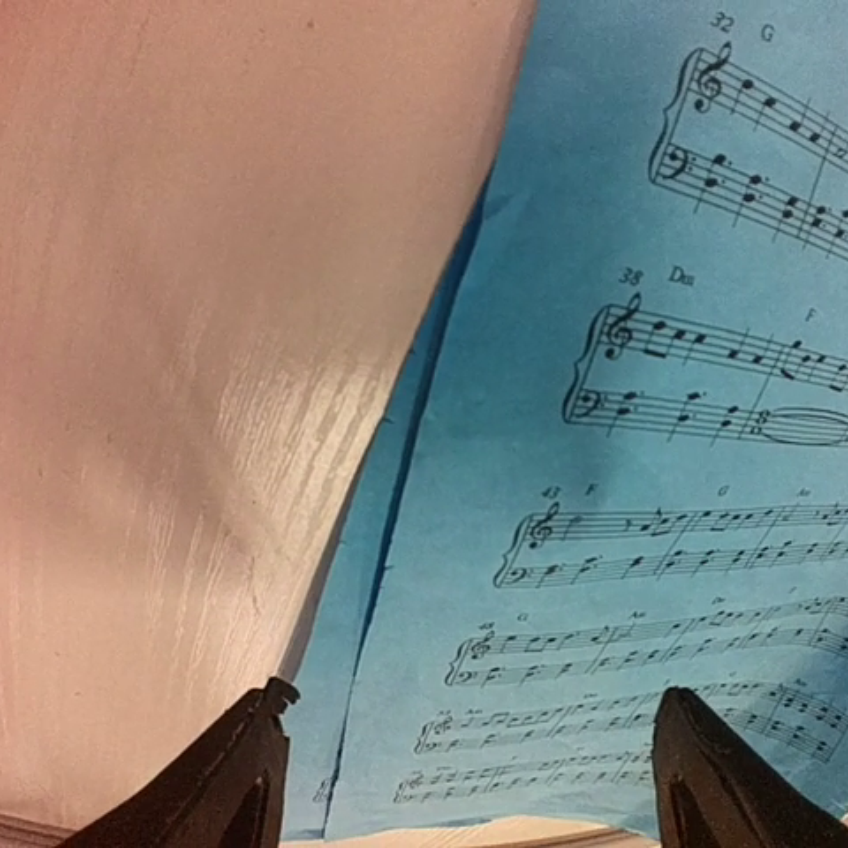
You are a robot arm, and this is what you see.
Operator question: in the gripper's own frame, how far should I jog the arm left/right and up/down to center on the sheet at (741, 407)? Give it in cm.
Shift 5.3 centimetres right and 4.1 centimetres up.

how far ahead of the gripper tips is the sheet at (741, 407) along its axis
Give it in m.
0.040 metres in the pointing direction.

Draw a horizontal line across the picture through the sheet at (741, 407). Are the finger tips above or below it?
In the picture, the finger tips are below the sheet at (741, 407).

